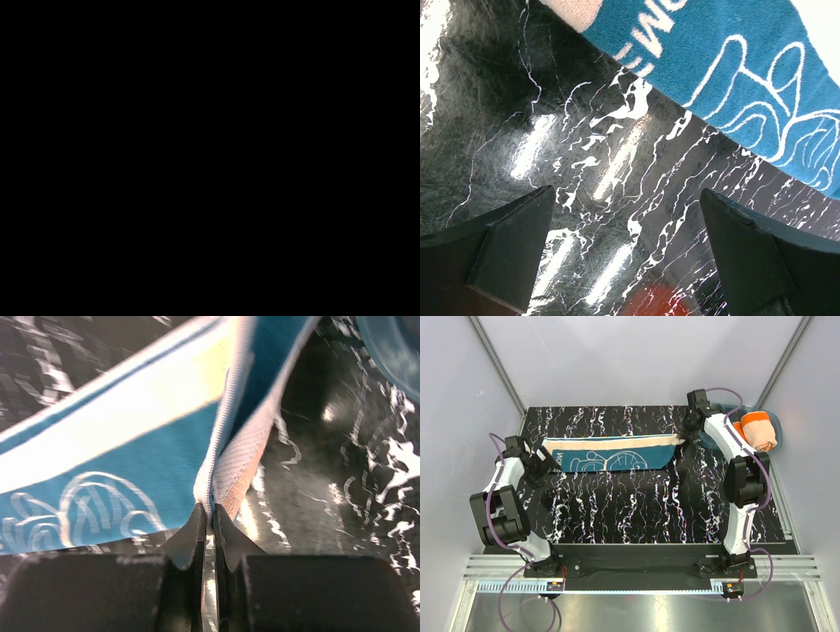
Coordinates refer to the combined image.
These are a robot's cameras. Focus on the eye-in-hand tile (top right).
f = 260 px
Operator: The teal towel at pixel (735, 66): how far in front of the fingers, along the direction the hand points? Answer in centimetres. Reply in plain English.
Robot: In the gripper's forward direction, the gap from the tips to the teal towel at pixel (735, 66) measures 11.1cm.
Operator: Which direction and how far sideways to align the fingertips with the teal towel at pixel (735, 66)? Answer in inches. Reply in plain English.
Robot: For the fingers to line up with the teal towel at pixel (735, 66), the hand should shift 3.4in to the right.
